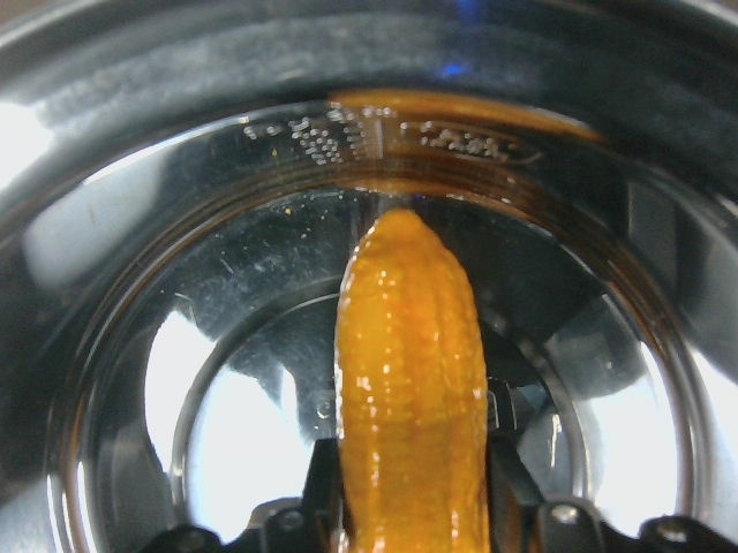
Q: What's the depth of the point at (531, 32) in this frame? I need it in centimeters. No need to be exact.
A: 11 cm
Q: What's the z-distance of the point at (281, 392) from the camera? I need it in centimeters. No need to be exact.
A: 19 cm
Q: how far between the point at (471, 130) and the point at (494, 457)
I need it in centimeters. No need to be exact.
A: 9 cm
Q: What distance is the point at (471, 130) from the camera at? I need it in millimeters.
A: 143 mm
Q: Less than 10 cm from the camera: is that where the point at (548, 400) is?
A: no
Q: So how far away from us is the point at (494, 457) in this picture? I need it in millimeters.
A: 142 mm
